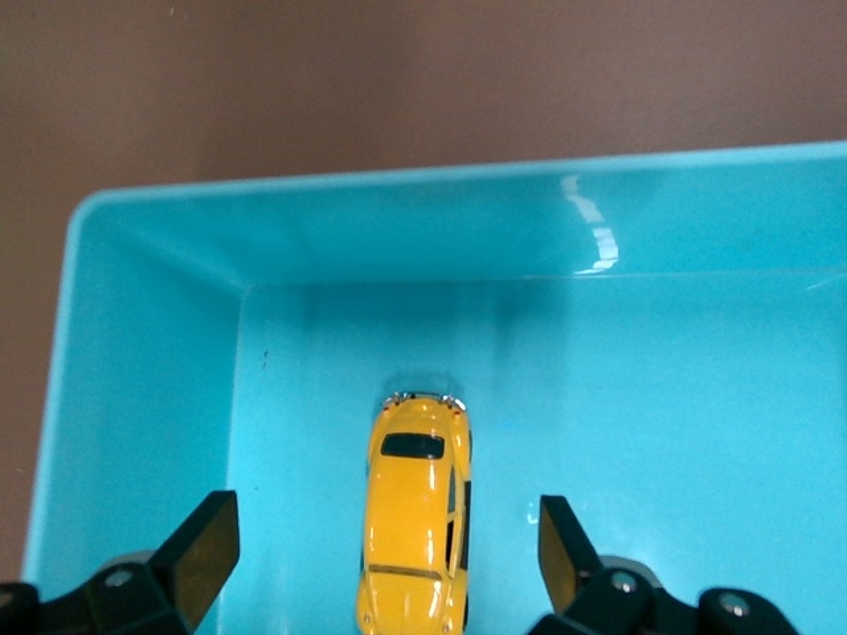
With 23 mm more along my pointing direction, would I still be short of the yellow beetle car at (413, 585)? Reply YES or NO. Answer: YES
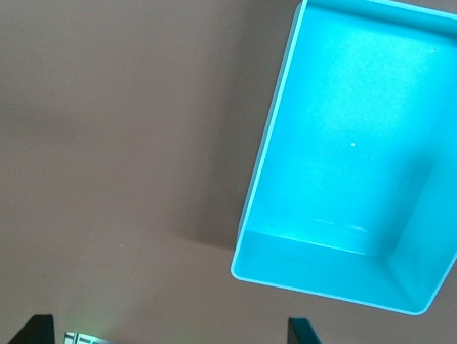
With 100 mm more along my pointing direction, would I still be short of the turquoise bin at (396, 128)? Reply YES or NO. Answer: YES
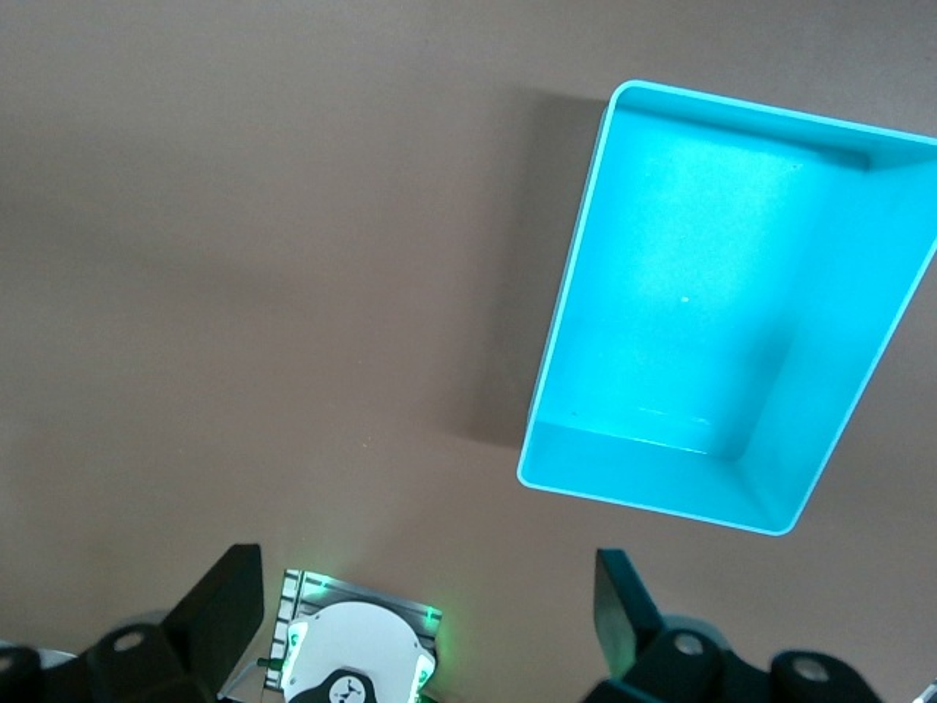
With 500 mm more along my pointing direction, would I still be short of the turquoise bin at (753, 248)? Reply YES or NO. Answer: NO
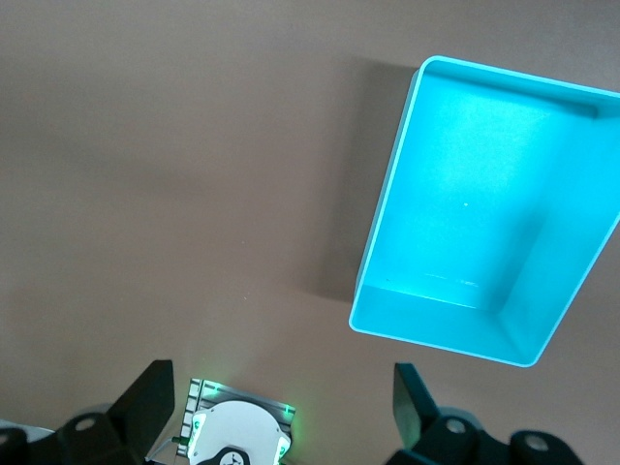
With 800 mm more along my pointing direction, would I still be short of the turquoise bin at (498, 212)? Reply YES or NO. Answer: NO
